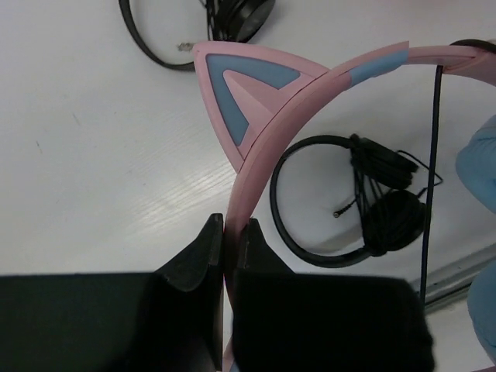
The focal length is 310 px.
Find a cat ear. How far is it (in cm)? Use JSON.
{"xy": [249, 80], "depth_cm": 12.2}
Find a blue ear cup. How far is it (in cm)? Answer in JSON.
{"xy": [476, 160], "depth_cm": 14.1}
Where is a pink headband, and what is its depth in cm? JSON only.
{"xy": [276, 108], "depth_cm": 12.3}
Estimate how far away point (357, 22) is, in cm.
35.5
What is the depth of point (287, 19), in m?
0.36
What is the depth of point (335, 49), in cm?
35.9
